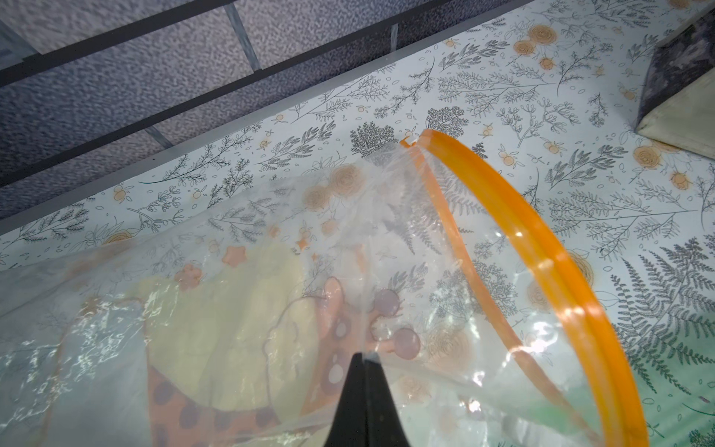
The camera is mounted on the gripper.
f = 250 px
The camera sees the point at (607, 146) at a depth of thirty centimetres.
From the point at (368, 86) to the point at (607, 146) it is thirty centimetres.
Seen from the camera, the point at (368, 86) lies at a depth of thirty-five centimetres.
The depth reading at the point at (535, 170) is thirty centimetres.
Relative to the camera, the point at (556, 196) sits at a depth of twenty-eight centimetres.
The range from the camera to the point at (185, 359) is twenty-four centimetres.
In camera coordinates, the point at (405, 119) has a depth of thirty-three centimetres.
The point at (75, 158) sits thirty centimetres from the camera.
